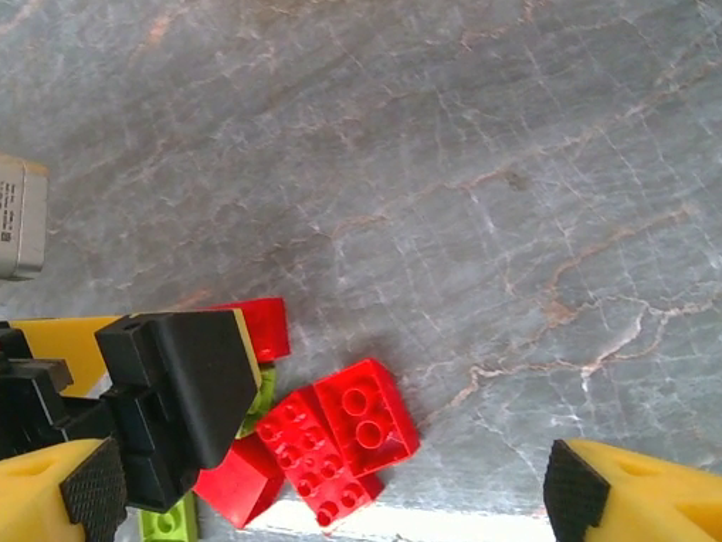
the red lego at pixel (370, 423) - width:
3.5 cm
